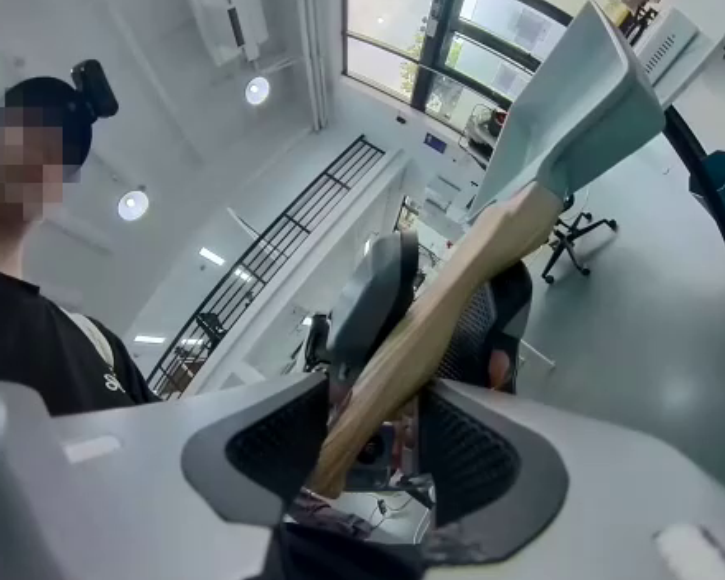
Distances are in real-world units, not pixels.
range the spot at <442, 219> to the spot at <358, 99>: 3.23 m.
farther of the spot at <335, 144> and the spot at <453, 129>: The spot at <335, 144>.
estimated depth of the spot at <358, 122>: 4.83 m.
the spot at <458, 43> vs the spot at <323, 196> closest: The spot at <458, 43>.
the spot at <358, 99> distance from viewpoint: 4.25 m.
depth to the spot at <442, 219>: 5.31 m.
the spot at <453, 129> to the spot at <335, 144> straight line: 2.77 m.
